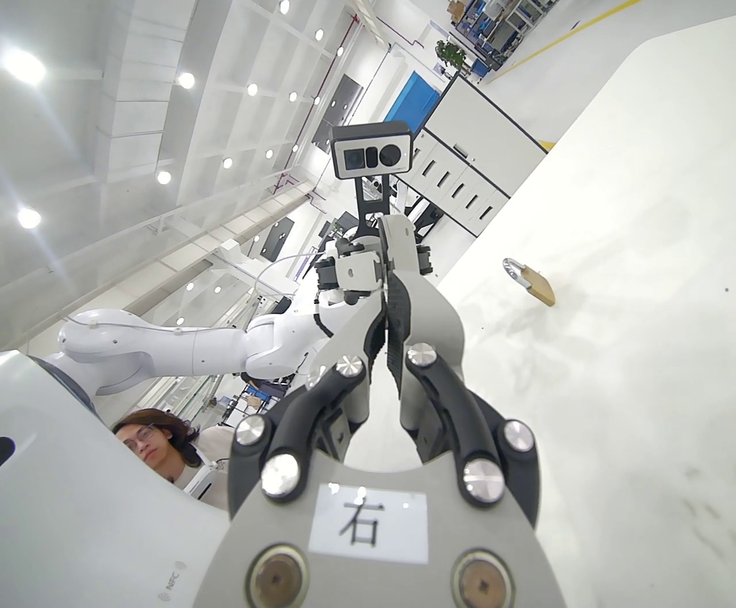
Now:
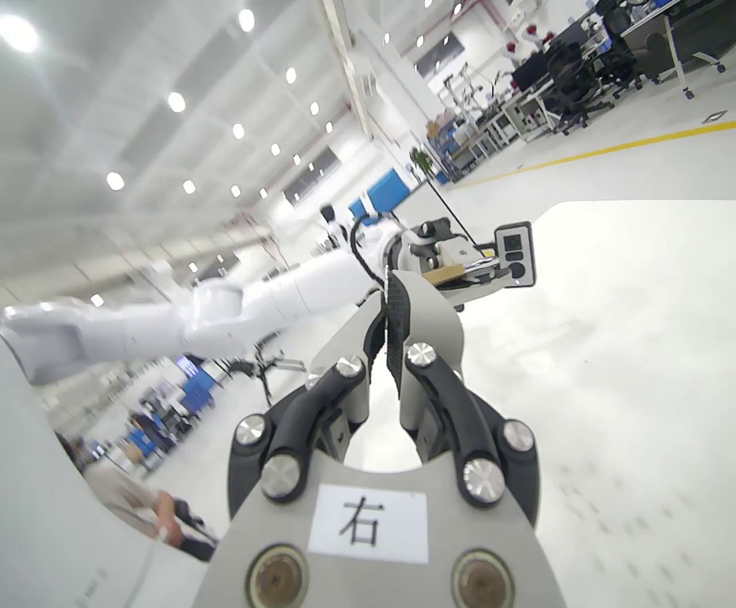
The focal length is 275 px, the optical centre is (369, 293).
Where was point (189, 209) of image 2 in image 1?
[235, 185]
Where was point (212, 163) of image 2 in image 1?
[240, 132]
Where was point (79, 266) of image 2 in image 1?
[164, 261]
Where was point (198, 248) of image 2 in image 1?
[255, 220]
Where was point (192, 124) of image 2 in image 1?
[208, 97]
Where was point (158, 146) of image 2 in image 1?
[186, 132]
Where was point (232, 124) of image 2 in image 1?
[244, 84]
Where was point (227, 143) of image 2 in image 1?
[246, 106]
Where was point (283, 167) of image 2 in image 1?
[306, 113]
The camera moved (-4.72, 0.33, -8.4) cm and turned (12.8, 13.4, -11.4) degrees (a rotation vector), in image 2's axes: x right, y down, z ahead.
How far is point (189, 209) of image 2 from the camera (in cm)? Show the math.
Match in image 1: (235, 185)
Lens distortion: too large to triangulate
Depth by eye ≈ 480.2 cm
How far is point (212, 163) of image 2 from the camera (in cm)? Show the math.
Match in image 1: (240, 132)
Lens distortion: too large to triangulate
Depth by eye ≈ 433.6 cm
